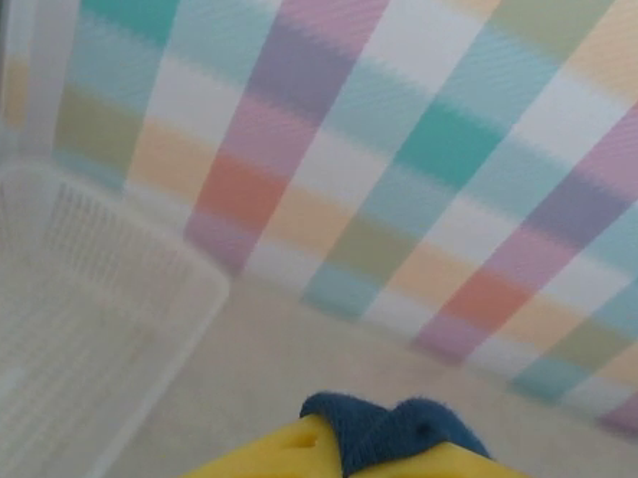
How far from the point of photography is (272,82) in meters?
0.574

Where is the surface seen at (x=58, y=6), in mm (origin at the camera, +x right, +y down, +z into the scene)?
(-252, -225, 549)

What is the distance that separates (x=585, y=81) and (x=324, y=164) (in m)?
0.278

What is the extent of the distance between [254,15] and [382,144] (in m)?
0.185

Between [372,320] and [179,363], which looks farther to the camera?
[372,320]

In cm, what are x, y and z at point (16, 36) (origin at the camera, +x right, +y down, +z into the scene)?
(-30.4, -20.4, 57.4)

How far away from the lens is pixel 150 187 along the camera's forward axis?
0.683 meters

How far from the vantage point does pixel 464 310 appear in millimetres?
755

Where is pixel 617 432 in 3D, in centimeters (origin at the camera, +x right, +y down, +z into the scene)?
(47.8, 31.1, 88.6)

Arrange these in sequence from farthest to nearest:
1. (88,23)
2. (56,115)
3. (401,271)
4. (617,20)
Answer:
(401,271), (56,115), (88,23), (617,20)

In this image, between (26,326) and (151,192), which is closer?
(26,326)

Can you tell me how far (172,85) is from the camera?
1.933ft

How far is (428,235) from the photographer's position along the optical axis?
2.228 ft

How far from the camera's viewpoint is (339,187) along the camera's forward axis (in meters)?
0.649

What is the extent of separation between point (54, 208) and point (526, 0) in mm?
519

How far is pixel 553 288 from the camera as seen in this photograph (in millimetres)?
712

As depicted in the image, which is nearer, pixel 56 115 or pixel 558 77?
pixel 558 77

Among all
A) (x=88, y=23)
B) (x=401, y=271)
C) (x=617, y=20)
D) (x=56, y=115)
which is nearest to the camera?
(x=617, y=20)

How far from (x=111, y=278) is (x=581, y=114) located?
0.530 m

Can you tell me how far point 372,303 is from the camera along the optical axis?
0.767 metres

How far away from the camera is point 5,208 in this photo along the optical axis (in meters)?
0.599

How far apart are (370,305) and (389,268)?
75 mm

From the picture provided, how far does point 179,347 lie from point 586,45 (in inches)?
18.74
